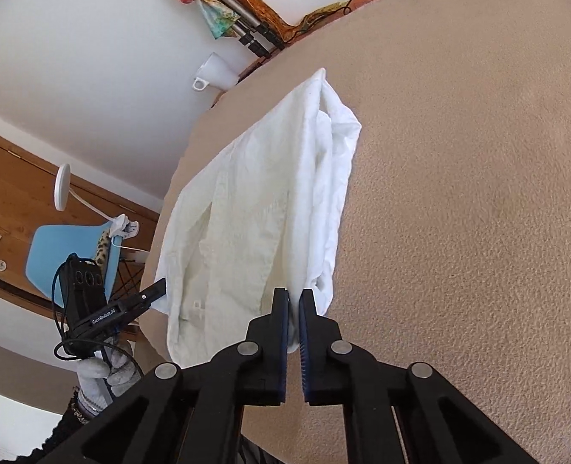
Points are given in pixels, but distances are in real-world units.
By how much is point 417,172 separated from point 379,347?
0.10 meters

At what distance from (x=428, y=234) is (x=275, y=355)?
9.4cm

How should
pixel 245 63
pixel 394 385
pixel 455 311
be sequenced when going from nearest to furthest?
pixel 394 385
pixel 455 311
pixel 245 63

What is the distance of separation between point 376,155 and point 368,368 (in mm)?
136

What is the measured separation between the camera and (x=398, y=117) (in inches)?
6.20

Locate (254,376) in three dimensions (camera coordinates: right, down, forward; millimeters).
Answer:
(-9, 42, 68)

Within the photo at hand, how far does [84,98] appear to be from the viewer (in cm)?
70.8

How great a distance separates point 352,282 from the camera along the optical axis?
5.60 inches

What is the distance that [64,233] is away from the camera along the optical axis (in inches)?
32.48

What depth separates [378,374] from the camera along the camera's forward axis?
0.206 feet

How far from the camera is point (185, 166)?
52.9 centimetres

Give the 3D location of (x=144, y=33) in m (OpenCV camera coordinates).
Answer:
(-0.365, -0.509, 0.453)

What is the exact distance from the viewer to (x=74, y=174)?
49.26 inches

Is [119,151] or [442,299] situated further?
[119,151]

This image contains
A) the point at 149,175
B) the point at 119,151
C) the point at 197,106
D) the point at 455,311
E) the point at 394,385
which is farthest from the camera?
the point at 149,175

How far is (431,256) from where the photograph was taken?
113 mm

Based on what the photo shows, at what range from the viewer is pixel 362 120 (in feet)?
0.60

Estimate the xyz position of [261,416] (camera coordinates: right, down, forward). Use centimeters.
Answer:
(-1.7, 12.7, 14.8)

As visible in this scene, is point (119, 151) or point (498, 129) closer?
point (498, 129)

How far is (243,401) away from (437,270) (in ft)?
0.33

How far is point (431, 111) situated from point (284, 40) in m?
0.42

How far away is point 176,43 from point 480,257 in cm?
72.6

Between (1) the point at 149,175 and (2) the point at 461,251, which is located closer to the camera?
(2) the point at 461,251
